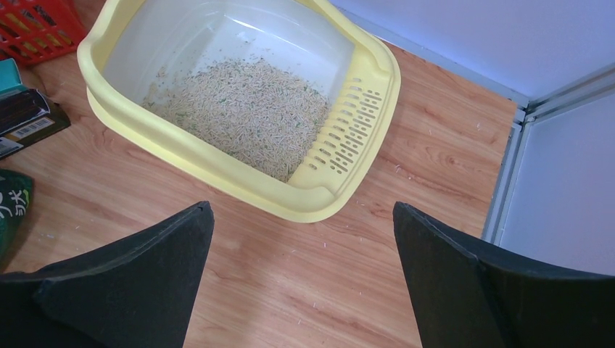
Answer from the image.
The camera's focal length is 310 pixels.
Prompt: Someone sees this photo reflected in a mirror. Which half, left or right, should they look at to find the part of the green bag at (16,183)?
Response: right

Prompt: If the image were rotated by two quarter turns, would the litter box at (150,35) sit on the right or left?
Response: right

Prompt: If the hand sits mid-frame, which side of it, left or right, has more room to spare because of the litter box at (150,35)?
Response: right

